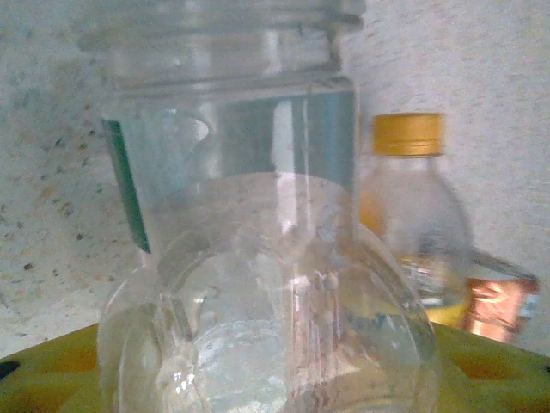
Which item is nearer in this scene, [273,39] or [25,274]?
[25,274]

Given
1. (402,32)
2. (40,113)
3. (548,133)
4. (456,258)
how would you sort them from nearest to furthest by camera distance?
(40,113) < (456,258) < (402,32) < (548,133)

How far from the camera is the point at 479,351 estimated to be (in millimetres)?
70

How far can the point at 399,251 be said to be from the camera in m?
0.14

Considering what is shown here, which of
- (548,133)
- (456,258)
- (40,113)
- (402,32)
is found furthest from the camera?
(548,133)

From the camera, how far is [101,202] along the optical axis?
11.7 centimetres

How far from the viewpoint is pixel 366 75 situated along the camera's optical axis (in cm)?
17.5

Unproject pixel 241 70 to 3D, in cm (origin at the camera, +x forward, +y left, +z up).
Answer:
(15.0, 1.5, 6.1)

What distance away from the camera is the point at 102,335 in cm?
7.4

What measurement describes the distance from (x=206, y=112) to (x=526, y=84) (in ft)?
0.92

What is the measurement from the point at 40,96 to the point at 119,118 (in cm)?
2.7

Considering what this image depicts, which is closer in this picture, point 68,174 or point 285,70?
point 68,174

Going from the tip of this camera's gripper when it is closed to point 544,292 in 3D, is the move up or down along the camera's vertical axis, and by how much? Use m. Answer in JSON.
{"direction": "down", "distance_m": 0.072}

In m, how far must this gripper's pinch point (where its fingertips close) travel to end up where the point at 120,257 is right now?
0.07

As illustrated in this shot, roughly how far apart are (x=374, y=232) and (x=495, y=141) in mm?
186

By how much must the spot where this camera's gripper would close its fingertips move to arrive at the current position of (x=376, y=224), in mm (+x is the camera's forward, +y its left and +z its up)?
(56, -44, 26)

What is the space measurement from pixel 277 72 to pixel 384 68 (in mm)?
65

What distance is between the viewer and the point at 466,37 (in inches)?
8.54

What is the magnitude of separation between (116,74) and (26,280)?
0.08 m

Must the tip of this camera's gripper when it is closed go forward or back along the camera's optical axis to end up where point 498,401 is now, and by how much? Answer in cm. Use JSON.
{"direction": "back", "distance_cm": 3.8}

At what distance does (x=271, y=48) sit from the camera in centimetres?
15.4

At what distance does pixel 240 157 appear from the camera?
0.485ft

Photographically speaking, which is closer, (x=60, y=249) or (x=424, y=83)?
(x=60, y=249)

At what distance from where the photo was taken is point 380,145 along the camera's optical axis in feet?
0.50

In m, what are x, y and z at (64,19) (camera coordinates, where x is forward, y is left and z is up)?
(0.102, 0.065, 0.057)

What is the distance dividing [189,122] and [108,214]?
48 millimetres

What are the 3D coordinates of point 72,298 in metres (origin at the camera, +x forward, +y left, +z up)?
(0.117, 0.072, -0.033)
